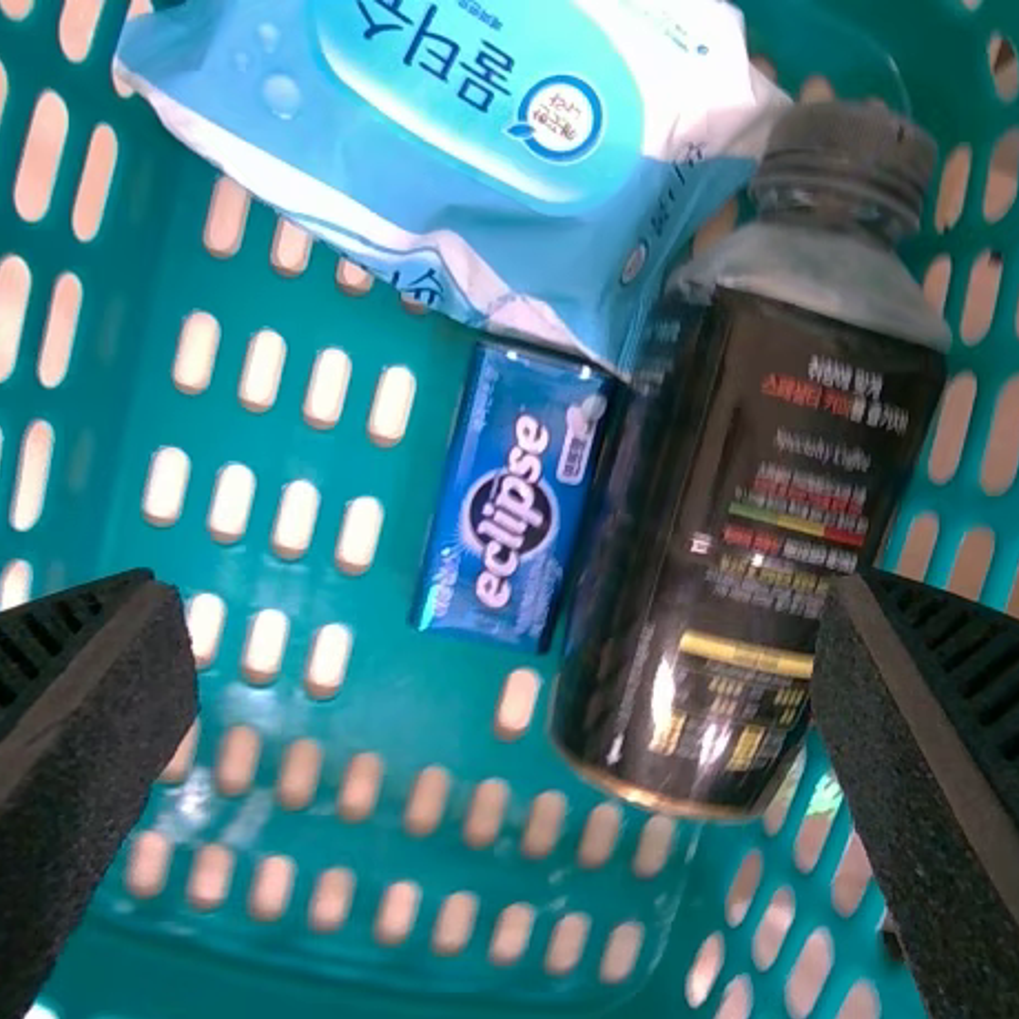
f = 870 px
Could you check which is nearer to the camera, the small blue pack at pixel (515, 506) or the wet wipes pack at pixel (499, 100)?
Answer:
The wet wipes pack
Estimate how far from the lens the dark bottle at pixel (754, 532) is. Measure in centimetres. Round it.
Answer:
Approximately 19 cm
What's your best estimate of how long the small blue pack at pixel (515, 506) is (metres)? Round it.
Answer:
Approximately 0.07 m
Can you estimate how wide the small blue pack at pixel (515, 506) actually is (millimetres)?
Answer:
Approximately 37 mm
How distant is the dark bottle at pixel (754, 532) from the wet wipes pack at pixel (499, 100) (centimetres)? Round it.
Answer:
Approximately 11 cm
